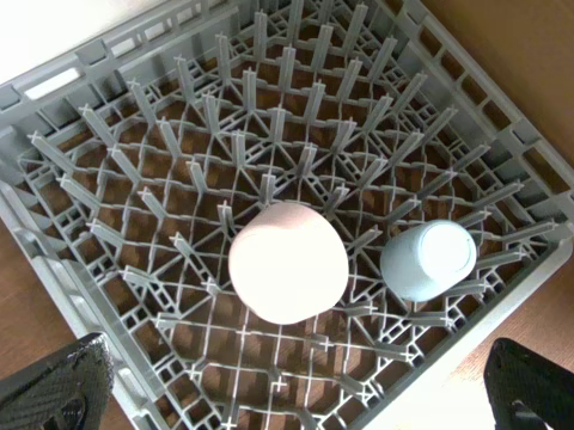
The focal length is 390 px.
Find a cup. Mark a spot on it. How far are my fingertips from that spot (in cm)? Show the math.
Where the fingertips would meet: pixel (292, 355), depth ≈ 9.5 cm
Cup: pixel (287, 264), depth ≈ 35.3 cm
Forward = object depth − fingertip depth = 35.3 − 9.5 = 25.8 cm
Right of the fingertips ≈ -0.5 cm
Down from the fingertips ≈ 1.1 cm
Straight-line distance = √(forward² + right² + down²) = √(25.8² + (-0.5)² + 1.1²) = 25.8 cm
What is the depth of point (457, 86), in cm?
47.8
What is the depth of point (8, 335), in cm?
40.6
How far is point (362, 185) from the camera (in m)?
0.472
